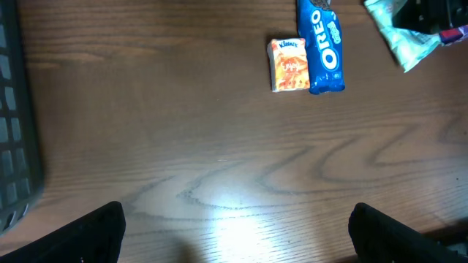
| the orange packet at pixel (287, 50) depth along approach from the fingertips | 28.5cm. |
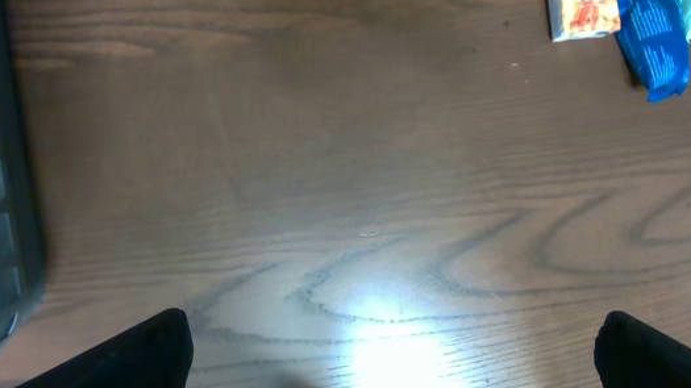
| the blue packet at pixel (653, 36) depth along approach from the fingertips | 31.7cm. |
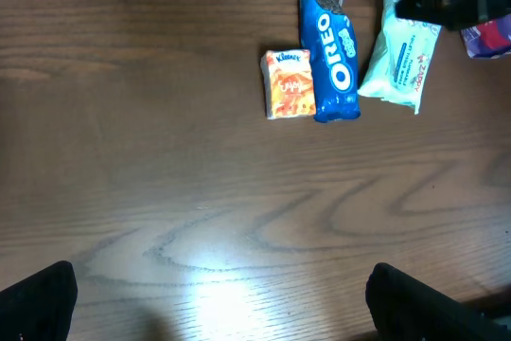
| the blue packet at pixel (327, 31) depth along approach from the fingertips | 30.0cm. |
